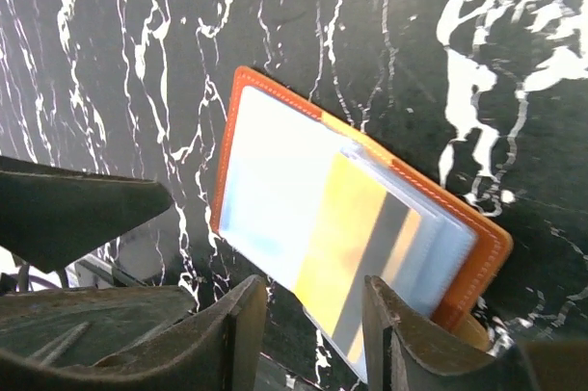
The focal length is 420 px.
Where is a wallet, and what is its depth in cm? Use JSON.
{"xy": [330, 214], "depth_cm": 19.3}
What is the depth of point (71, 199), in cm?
19.1
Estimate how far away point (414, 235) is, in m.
0.162
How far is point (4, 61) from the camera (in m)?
0.415
